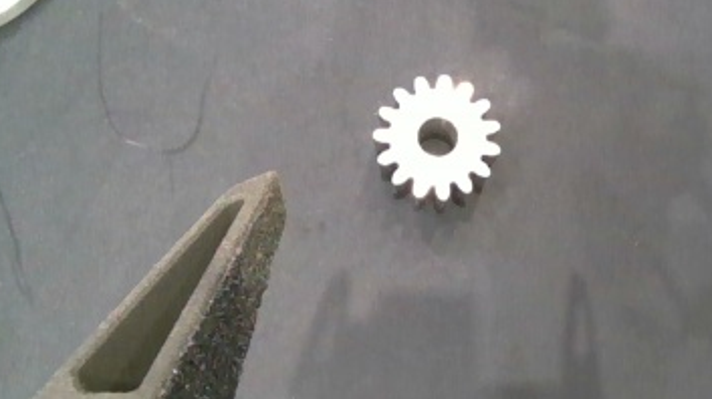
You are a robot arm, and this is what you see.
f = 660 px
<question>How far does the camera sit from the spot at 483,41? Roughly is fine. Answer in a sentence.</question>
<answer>That's 29 centimeters.</answer>
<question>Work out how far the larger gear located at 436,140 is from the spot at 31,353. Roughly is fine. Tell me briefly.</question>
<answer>Looks like 19 centimeters.</answer>
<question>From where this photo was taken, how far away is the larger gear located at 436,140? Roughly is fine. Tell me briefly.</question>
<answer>Approximately 28 centimeters.</answer>
